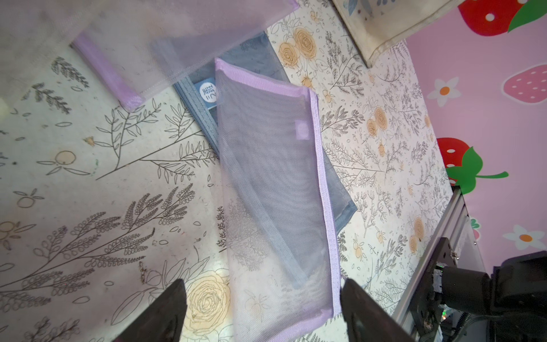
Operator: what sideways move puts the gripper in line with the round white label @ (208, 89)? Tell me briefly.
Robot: Around 0.050 metres left.
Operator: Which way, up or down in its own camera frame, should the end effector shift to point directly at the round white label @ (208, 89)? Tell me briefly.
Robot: Up, in the image.
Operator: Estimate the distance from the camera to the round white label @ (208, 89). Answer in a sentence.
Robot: The camera is 0.163 metres from the round white label @ (208, 89).
